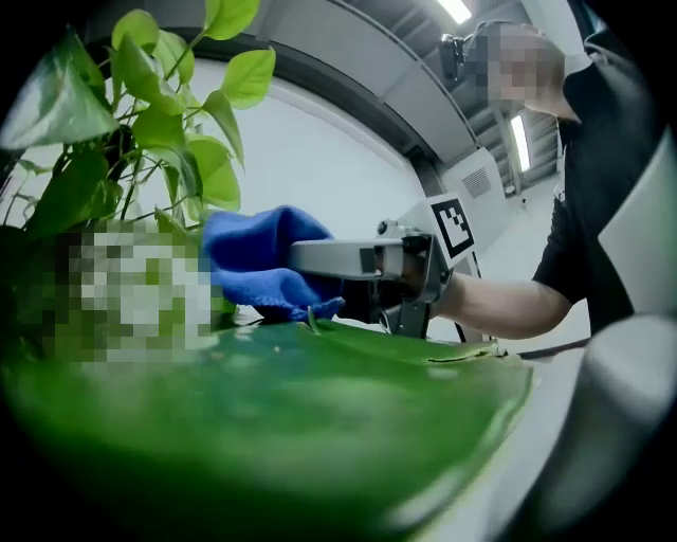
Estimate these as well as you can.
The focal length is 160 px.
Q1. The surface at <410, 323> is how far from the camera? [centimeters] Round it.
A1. 14

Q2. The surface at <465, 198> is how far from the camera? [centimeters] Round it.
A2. 192

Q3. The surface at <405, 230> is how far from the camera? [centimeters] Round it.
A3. 14

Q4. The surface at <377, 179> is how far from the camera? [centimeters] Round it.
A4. 114

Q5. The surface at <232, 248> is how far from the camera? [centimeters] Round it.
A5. 11

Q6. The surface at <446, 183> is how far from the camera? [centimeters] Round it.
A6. 177

